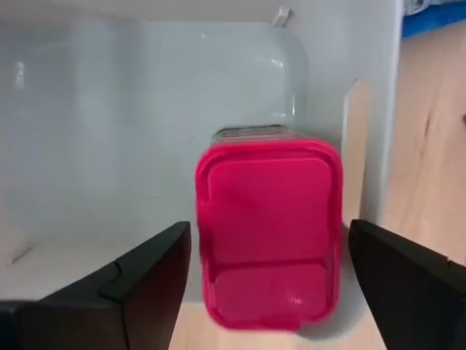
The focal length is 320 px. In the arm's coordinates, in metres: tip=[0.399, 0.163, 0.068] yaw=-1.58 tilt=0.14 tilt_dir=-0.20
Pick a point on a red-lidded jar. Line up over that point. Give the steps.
Red-lidded jar: pixel (268, 228)
Spot straight below the gripper: (271, 232)
Error right in the image ~ -0.002 m
Error up in the image ~ 0.004 m
Image right, in the arm's axes = (cos(yaw), sin(yaw)) = (cos(-1.58), sin(-1.58)) = (-0.009, -1.000)
Image up, in the arm's axes = (-sin(yaw), cos(yaw)) = (1.000, -0.009)
Move = error right * image right + error up * image up = -0.002 * (-0.009, -1.000) + 0.004 * (1.000, -0.009) = (0.004, 0.002) m
Target = tip + move = (0.399, 0.163) + (0.004, 0.002) = (0.403, 0.165) m
Distance to move = sqrt(0.004**2 + 0.002**2) = 0.004 m
Lined up before the move (within 0.02 m)? 0.004 < 0.02, so yes
